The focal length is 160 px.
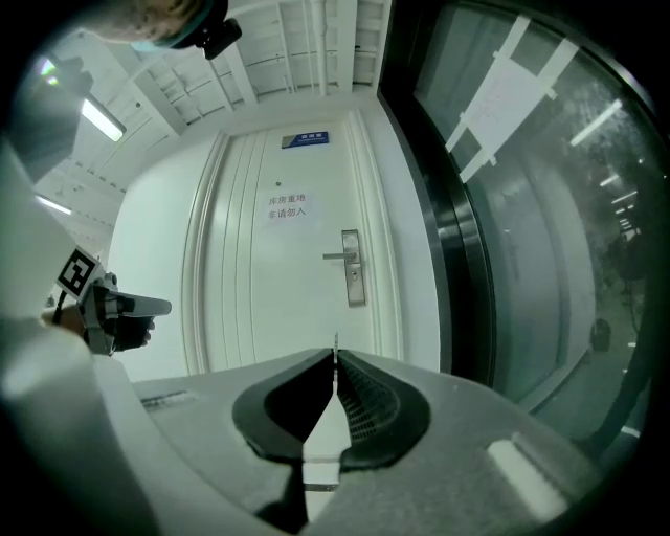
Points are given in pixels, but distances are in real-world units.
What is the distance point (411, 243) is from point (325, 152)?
696 mm

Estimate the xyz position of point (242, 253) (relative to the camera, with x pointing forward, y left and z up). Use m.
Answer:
(0.693, 0.447, 0.060)

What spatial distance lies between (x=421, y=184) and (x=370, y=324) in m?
0.695

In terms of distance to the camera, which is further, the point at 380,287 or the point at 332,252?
the point at 332,252

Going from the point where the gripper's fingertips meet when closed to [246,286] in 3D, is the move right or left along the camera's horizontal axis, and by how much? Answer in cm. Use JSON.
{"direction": "left", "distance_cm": 40.1}

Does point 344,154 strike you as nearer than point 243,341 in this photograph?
No

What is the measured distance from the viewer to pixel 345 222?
713 mm

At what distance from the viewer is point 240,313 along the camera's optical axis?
25.38 inches

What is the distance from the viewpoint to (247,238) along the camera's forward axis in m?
0.706

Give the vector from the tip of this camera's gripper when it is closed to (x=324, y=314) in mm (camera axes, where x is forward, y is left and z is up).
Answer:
(537, 42, -148)

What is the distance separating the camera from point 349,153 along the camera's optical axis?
0.790 m

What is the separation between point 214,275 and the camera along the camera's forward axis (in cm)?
67.5

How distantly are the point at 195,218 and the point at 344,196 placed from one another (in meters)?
0.819

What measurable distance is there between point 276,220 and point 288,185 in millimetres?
204

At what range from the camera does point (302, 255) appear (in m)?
0.688

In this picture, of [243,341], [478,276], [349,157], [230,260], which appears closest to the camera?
[478,276]

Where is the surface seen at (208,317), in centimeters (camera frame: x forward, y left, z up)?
(63.8, 62.6, -25.3)

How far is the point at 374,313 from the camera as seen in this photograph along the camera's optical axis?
0.620m

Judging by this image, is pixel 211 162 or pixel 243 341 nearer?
pixel 243 341

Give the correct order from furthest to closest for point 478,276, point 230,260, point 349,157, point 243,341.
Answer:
point 349,157 → point 230,260 → point 243,341 → point 478,276

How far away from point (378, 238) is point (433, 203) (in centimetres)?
31.1

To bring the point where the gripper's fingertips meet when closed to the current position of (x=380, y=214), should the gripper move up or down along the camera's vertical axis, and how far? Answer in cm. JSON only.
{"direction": "up", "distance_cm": 28.5}

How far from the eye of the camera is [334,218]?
71.7cm

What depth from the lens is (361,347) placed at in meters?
0.615

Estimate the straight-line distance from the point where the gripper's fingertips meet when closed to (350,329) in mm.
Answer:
568

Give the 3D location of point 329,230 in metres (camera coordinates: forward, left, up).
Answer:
(0.707, 0.030, 0.162)

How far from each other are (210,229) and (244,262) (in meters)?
0.308
